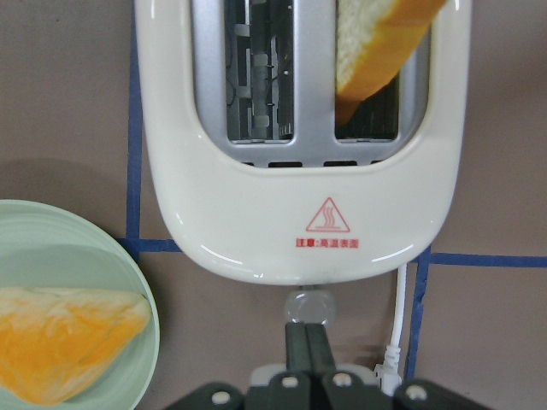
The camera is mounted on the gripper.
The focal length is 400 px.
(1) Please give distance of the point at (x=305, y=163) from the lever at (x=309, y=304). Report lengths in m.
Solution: around 0.067 metres
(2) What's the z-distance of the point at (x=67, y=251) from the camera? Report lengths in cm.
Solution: around 29.5 centimetres
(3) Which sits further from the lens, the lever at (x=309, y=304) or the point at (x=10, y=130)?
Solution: the point at (x=10, y=130)
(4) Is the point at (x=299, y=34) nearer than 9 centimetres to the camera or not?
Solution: no
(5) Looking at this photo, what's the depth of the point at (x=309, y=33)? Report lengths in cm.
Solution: around 15.1 centimetres
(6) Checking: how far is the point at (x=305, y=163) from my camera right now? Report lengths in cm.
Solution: around 15.8 centimetres
